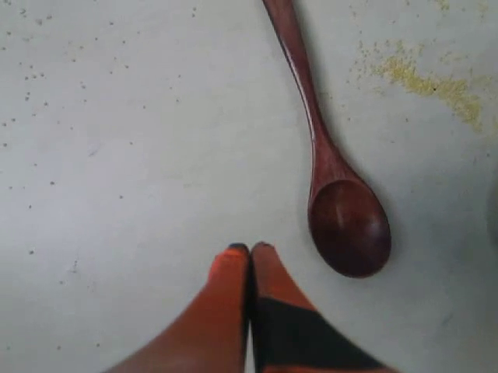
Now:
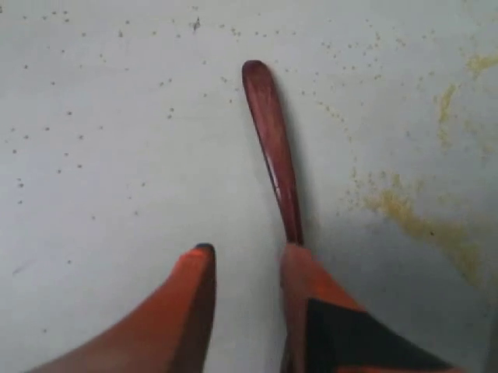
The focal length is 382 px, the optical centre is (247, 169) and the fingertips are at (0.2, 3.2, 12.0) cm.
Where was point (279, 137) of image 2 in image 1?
[289, 18]
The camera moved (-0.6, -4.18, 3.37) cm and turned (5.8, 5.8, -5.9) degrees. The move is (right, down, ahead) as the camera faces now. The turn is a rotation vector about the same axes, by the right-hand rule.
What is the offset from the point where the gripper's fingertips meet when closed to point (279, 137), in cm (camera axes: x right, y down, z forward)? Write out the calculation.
In image 1: (289, 18)
Lens distortion: small
With the camera's turn undone = (289, 18) rotated by (-5.8, -5.8, 5.9) degrees = (262, 65)
Disparity in y = 65 - 137 = -72 px
Pixels from centre = 65 - 169 = -104 px
Depth = (focal length × move down - pixels from centre × move ahead) / disparity = (382 × (-4.18) - (-104) × 3.37) / (-72) = (-1596.76 - (-350.48)) / (-72) = -1246.28 / (-72) = 17.3 cm
Right of the camera = (x - centre x) × depth / focal length = (279 - 247) × 17.3 / 382 = 1.4 cm
Down from the camera = (y - centre y) × depth / focal length = (137 - 169) × 17.3 / 382 = -1.4 cm
From the fingertips = (right, down, depth) - fingertips = (1.4, -1.4, 17.3) - (0.2, 3.2, 12.0) = (1.2, -4.6, 5.3) cm
Is that point where the fingertips would close? no
